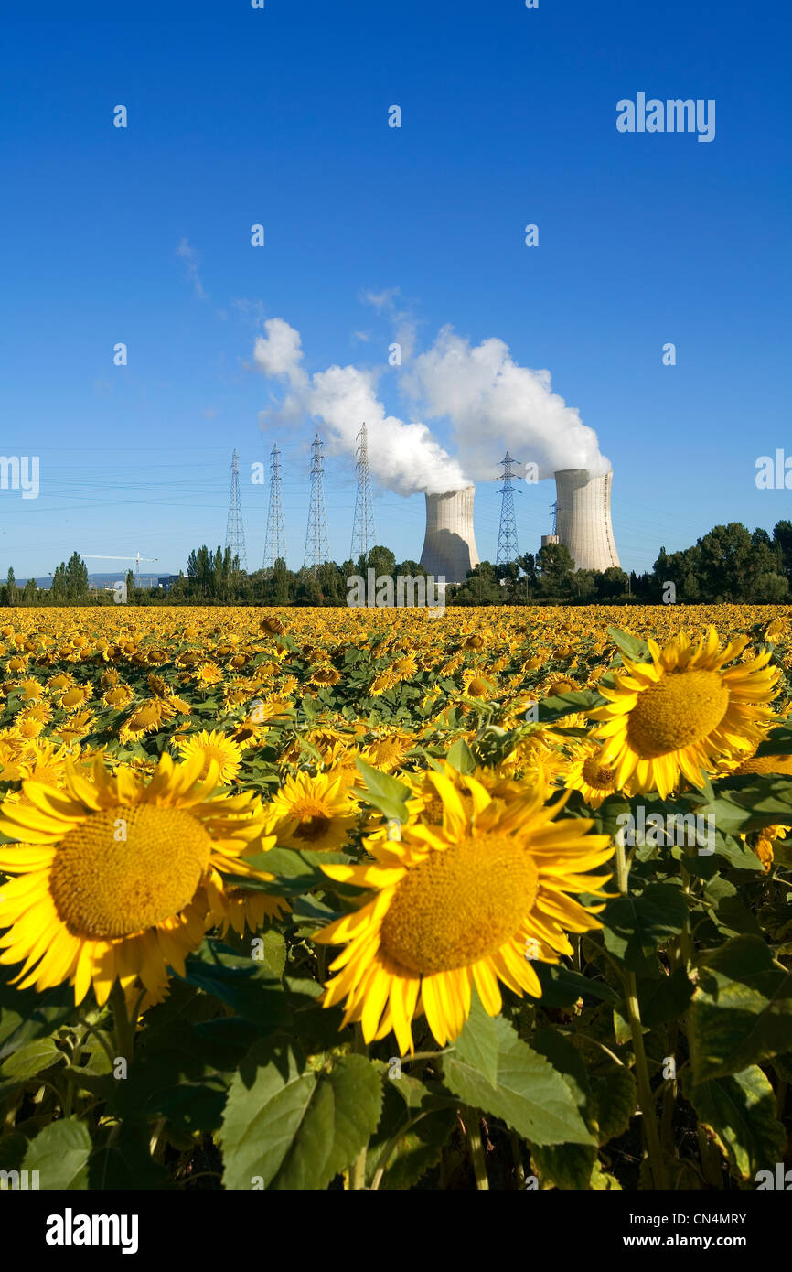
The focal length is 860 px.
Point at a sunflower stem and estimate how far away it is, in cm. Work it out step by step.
Position in the image: (639, 1043)
Opposite edges: (616, 835), (658, 1186)
Size in pixels = √((658 − 616)² + (1186 − 835)²) = 354 px
Actual size ≈ 37.4 cm
Depth = focal length × actual size ÷ size in pixels = 860 × 37.4 ÷ 354 = 90.9 cm
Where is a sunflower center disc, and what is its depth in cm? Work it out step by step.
Position in the image: (129, 870)
Opposite edges: (55, 904), (206, 832)
Size in pixels = √((206 − 55)² + (904 − 832)²) = 167 px
Actual size ≈ 14.1 cm
Depth = focal length × actual size ÷ size in pixels = 860 × 14.1 ÷ 167 = 72.6 cm
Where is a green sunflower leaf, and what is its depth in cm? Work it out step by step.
Position in the image: (296, 1119)
Opposite edges: (224, 1154), (380, 1080)
Size in pixels = √((380 − 224)² + (1154 − 1080)²) = 173 px
Actual size ≈ 13.3 cm
Depth = focal length × actual size ÷ size in pixels = 860 × 13.3 ÷ 173 = 66.1 cm
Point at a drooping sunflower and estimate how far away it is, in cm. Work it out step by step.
Position in the image: (462, 910)
Opposite edges: (325, 1005), (583, 819)
Size in pixels = √((583 − 325)² + (1005 − 819)²) = 318 px
Actual size ≈ 25.2 cm
Depth = focal length × actual size ÷ size in pixels = 860 × 25.2 ÷ 318 = 68.2 cm
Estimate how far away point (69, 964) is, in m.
0.749
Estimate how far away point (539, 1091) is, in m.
0.728
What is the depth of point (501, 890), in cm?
66.5
